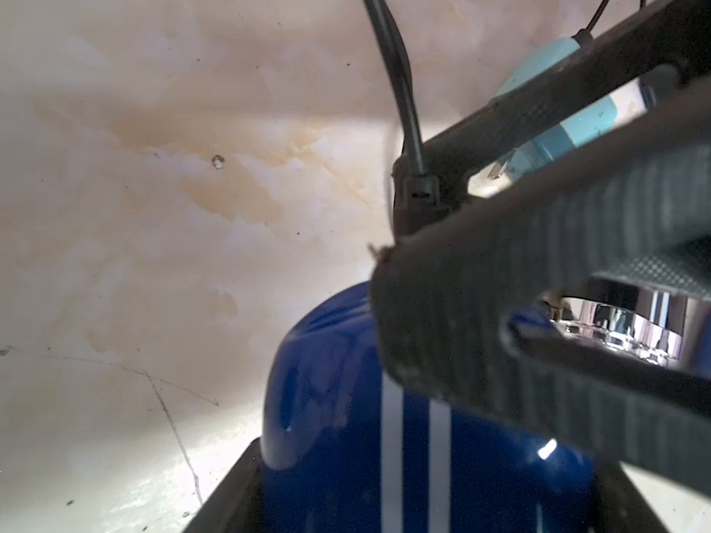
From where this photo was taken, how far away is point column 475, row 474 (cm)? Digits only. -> 6.7
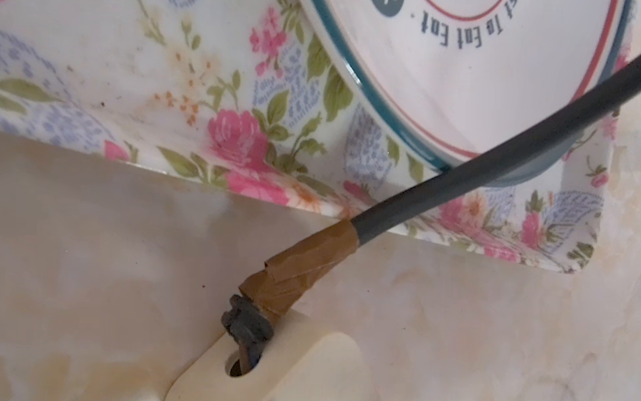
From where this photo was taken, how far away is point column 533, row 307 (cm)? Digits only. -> 24.3
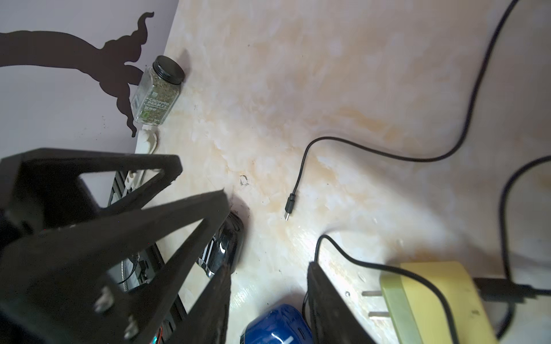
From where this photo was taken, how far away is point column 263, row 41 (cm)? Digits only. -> 21.7
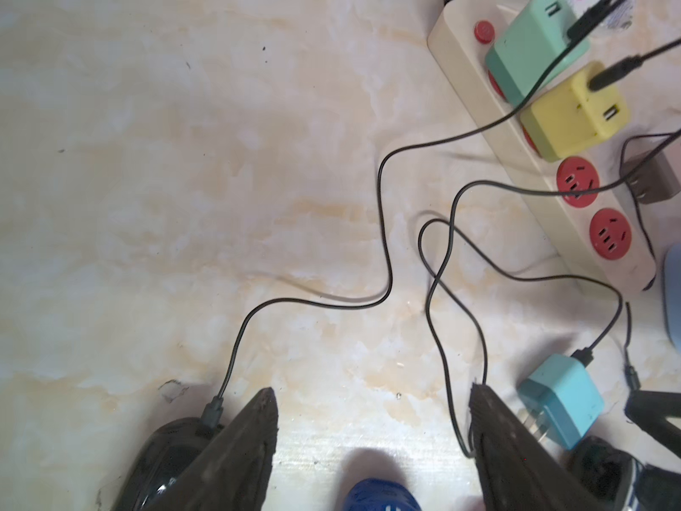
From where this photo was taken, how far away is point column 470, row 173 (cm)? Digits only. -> 21.8
